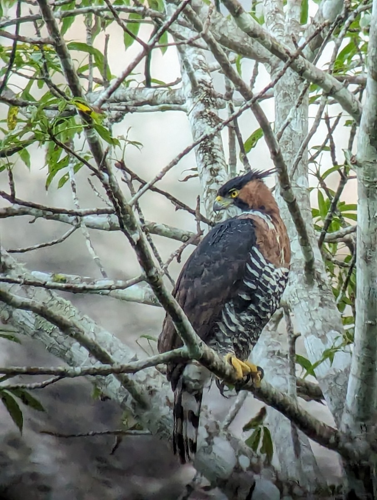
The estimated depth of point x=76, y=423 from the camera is 1.69 metres.
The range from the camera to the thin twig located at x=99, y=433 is 1.69 metres.
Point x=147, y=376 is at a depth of 1.79 metres.
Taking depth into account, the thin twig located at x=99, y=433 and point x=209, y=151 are 0.73 metres apart.
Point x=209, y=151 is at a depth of 2.04 metres.
